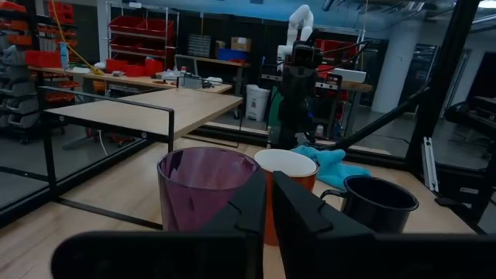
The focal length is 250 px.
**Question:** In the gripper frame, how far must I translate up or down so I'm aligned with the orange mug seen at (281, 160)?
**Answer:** down by 9.4 cm

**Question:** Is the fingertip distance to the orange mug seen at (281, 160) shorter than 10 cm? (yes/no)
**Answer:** no

